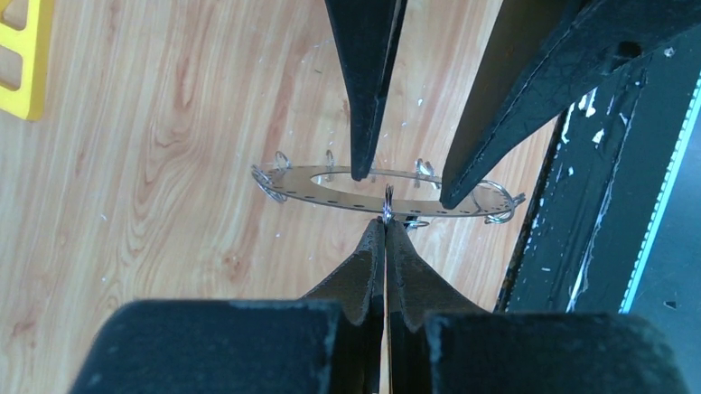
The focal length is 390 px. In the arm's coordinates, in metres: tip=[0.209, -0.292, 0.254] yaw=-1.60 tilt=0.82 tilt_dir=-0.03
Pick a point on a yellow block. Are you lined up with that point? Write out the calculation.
Yellow block: at (23, 100)
Where the gripper would land if lowered straight down: (387, 180)
Offset right in the picture ≈ -0.339 m
Offset up in the picture ≈ 0.072 m
Picture right, in the arm's axes = (cos(yaw), sin(yaw)) = (cos(-1.60), sin(-1.60)) = (-0.029, -1.000)
Picture up, in the arm's axes = (-sin(yaw), cos(yaw)) = (1.000, -0.029)
Move = offset right × picture right + offset up × picture up = -0.339 × (-0.029, -1.000) + 0.072 × (1.000, -0.029) = (0.082, 0.337) m
Goal = tip + move = (0.209, -0.292) + (0.082, 0.337) = (0.291, 0.045) m
Length of the move = √(0.082² + 0.337²) = 0.347 m
Lined up (within 0.02 m)? 0.347 ≥ 0.02, so no
